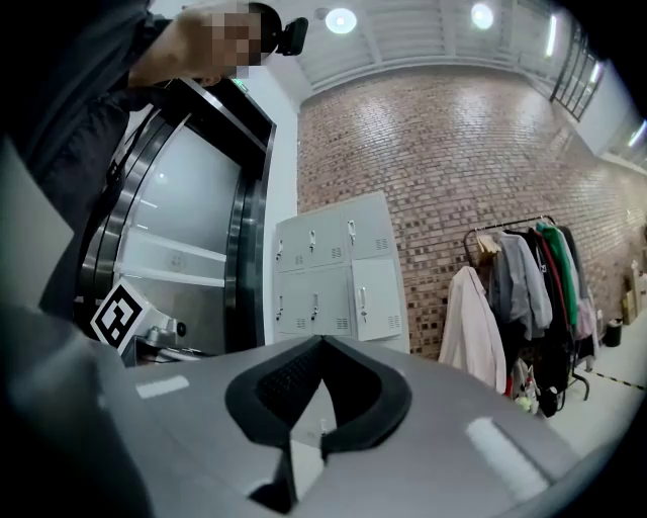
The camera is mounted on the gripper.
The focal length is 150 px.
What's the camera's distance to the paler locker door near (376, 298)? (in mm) Roughly 764 mm.
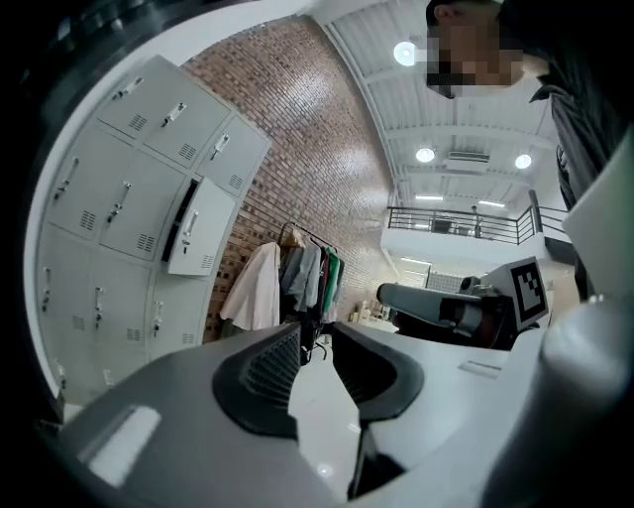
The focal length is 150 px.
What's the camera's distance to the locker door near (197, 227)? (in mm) Roughly 537 mm.
